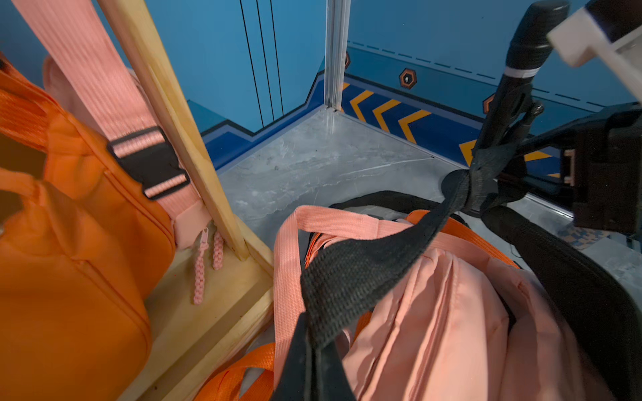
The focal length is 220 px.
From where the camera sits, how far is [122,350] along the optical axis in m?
0.187

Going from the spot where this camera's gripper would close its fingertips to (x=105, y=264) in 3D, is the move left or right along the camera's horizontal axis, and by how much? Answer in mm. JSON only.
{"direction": "left", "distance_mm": 140}

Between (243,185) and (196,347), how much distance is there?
0.276m

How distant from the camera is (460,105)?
0.519 m

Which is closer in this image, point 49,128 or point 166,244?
point 49,128

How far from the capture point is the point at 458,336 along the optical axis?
0.667 feet

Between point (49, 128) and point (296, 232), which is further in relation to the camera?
point (296, 232)

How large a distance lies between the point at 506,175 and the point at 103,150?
36.7 centimetres

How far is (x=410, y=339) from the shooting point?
0.214 meters

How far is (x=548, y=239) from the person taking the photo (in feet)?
0.637

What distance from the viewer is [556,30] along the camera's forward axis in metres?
0.160

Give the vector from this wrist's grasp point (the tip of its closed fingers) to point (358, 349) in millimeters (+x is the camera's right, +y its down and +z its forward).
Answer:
(45, 96, 135)

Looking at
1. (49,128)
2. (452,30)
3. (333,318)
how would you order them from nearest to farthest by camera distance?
1. (333,318)
2. (49,128)
3. (452,30)

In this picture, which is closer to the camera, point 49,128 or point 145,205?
point 49,128

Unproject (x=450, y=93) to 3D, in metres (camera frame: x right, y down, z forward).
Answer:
(0.316, -0.225, 0.519)

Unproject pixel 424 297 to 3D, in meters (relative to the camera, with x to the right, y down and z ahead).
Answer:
(0.120, 0.102, 0.244)

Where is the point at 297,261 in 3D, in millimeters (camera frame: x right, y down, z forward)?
(-21, 78, 289)

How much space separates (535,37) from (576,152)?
0.183 meters

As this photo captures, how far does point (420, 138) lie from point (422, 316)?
51.4cm

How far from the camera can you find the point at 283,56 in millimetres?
534

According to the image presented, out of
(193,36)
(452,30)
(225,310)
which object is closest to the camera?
(225,310)

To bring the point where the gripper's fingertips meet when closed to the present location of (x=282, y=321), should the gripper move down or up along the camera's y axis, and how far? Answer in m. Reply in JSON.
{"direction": "down", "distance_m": 0.079}

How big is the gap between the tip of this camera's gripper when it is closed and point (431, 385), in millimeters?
149

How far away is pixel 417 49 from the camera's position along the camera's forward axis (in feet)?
1.695

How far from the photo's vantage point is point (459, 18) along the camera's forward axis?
44.1 centimetres

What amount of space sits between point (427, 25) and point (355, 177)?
0.342 meters

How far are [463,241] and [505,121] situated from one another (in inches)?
7.17
